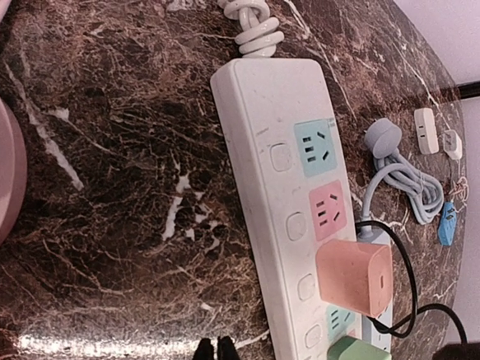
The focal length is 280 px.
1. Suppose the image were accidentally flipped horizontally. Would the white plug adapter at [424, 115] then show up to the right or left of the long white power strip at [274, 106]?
left
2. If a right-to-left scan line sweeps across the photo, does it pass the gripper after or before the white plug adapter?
after
